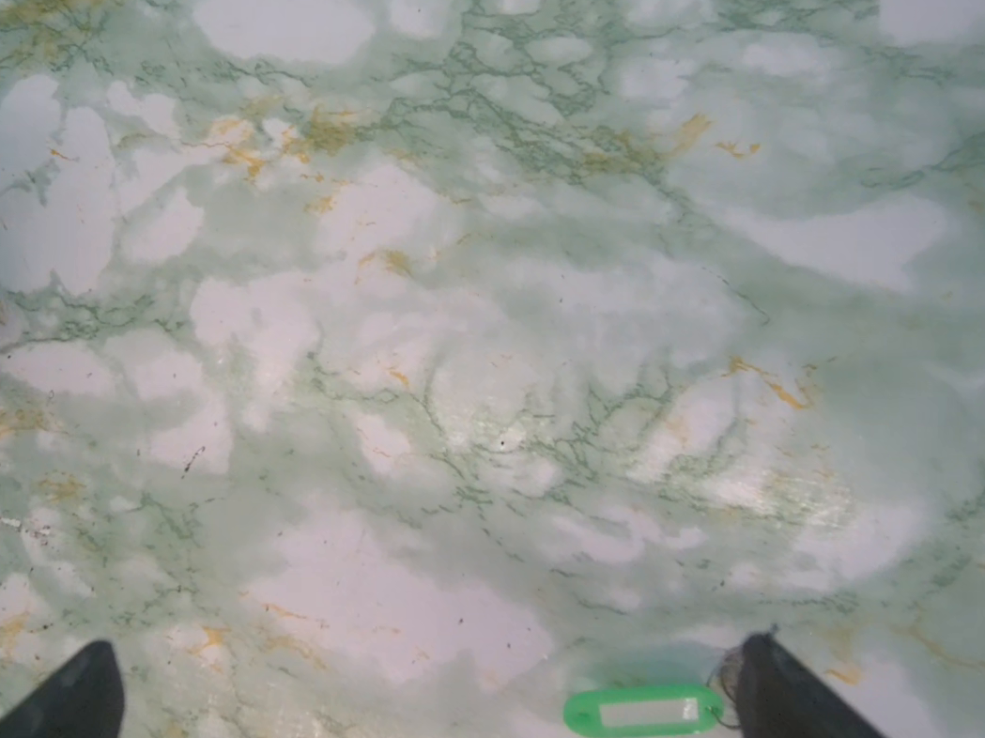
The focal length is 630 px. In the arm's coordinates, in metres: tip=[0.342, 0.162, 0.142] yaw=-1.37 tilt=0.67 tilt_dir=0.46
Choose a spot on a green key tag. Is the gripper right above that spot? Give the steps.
Green key tag: pixel (649, 711)
Going straight down, the gripper lands at: (490, 545)
Offset right in the image ≈ 0.049 m
Offset up in the image ≈ -0.045 m
Image right, in the arm's axes = (cos(yaw), sin(yaw)) = (cos(-1.37), sin(-1.37)) = (0.199, -0.980)
Image up, in the arm's axes = (-sin(yaw), cos(yaw)) = (0.980, 0.199)
Move = offset right × image right + offset up × image up = 0.049 × (0.199, -0.980) + (-0.045) × (0.980, 0.199) = (-0.034, -0.057) m
New position = tip + move = (0.342, 0.162) + (-0.034, -0.057) = (0.308, 0.105) m
Length of the move = √((-0.034)² + (-0.057)²) = 0.066 m
Lined up (within 0.02 m)? 0.066 ≥ 0.02, so no
